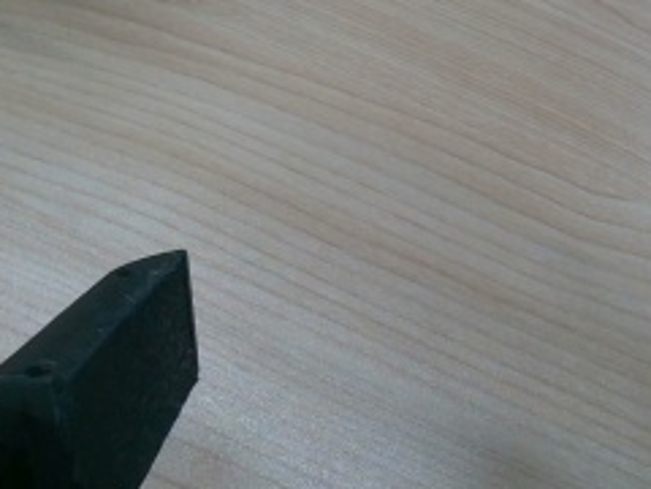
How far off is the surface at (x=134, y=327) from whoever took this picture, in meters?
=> 0.079 meters
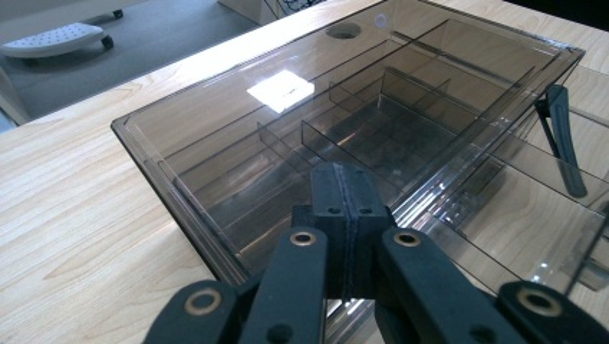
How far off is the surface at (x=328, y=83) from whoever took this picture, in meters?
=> 0.244 meters
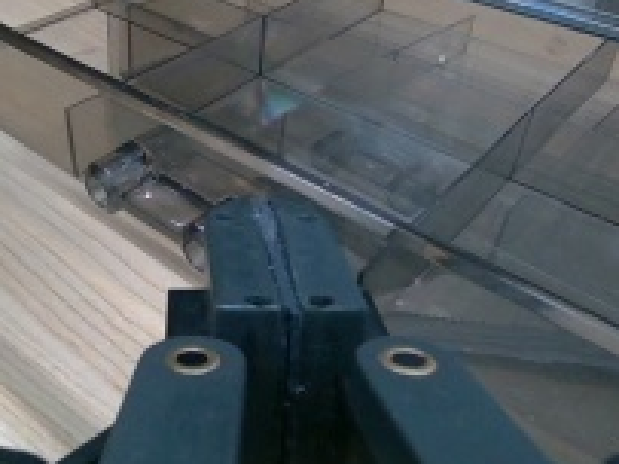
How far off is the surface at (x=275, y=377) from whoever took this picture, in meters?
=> 0.080 meters
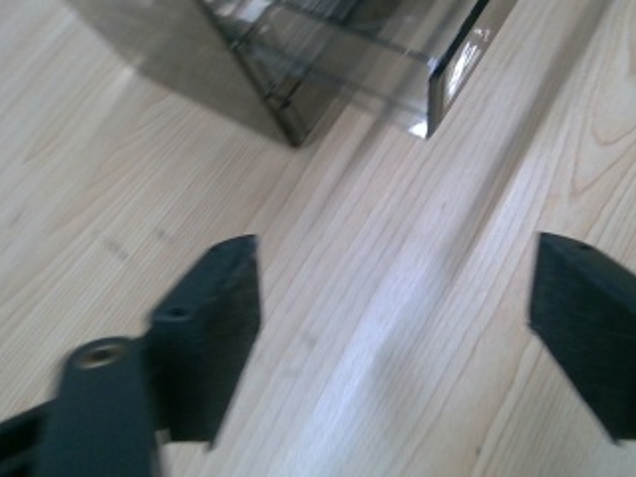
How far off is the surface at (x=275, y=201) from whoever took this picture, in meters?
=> 0.221 meters
